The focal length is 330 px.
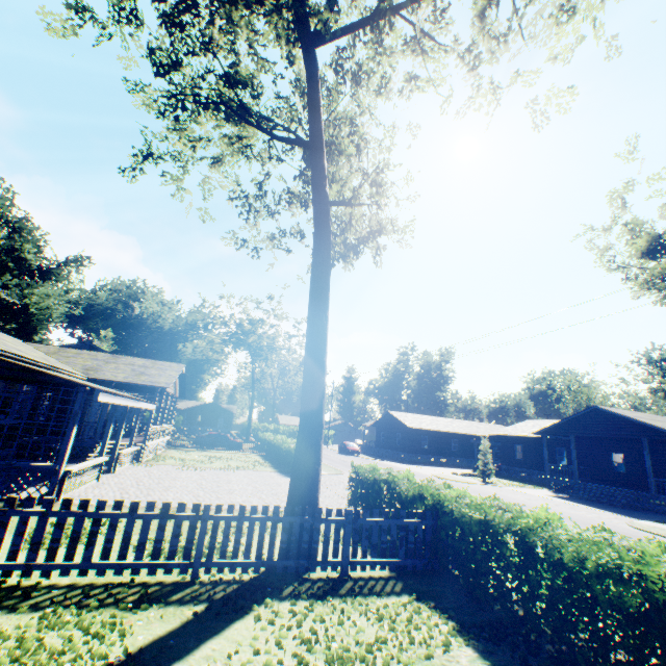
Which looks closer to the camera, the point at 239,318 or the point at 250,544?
the point at 250,544

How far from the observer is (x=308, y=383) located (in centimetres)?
828

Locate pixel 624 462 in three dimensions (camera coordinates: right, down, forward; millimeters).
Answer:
(23927, 10620, 27297)

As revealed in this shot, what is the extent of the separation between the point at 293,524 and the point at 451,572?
404 cm

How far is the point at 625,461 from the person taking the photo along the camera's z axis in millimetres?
27250

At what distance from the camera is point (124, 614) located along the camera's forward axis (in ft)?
16.0

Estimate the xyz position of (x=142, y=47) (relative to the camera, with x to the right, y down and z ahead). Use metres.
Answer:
(-6.82, -10.21, 11.90)

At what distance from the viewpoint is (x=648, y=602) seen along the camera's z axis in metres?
4.02

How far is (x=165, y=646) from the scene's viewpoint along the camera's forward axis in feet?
14.4

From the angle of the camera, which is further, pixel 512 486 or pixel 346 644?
pixel 512 486

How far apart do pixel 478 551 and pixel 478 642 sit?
1.56 m

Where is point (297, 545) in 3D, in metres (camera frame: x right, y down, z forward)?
(-0.75, 4.47, 6.99)

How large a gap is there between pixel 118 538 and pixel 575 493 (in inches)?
1177

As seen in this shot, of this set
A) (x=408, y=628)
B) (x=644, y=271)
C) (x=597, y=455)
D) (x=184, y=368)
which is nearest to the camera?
(x=408, y=628)

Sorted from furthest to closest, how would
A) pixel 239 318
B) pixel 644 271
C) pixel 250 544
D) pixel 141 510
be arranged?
pixel 239 318 > pixel 644 271 > pixel 141 510 > pixel 250 544

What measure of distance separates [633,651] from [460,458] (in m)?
47.1

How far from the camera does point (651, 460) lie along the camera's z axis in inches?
1010

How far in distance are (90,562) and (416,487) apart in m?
7.29

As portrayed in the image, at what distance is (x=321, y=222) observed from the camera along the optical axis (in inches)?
364

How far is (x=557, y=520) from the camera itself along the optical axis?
6.02 meters

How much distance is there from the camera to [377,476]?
1112cm

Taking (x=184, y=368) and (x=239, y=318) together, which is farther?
(x=239, y=318)

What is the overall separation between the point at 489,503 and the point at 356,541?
3094mm
